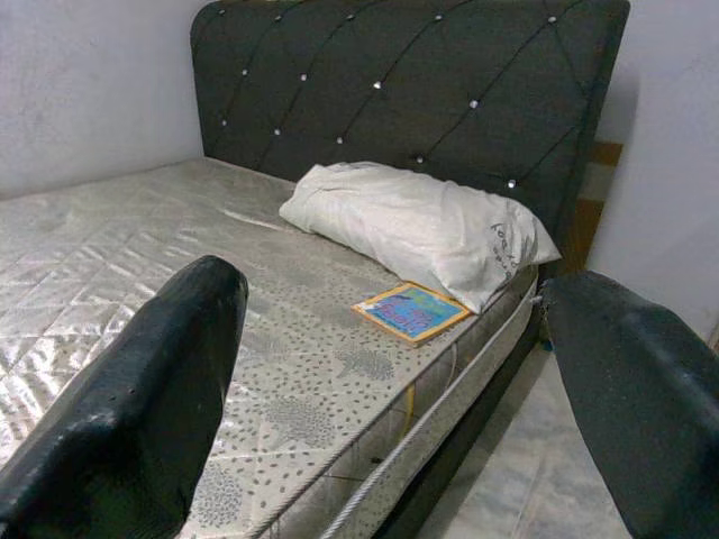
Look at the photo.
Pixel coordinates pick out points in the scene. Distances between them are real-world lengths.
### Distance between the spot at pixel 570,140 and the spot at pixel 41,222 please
134 centimeters

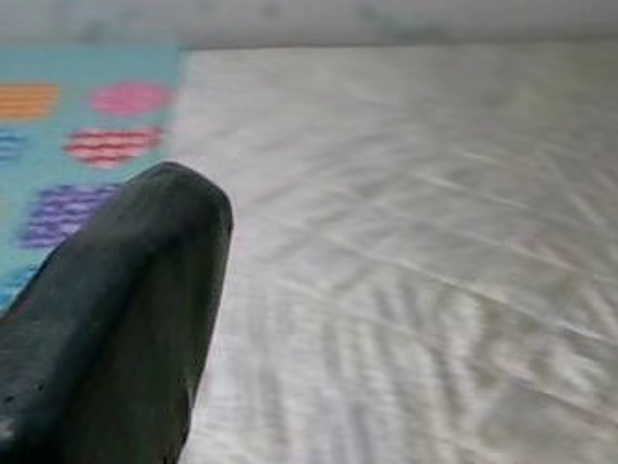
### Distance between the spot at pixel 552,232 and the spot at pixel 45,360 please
85 centimeters

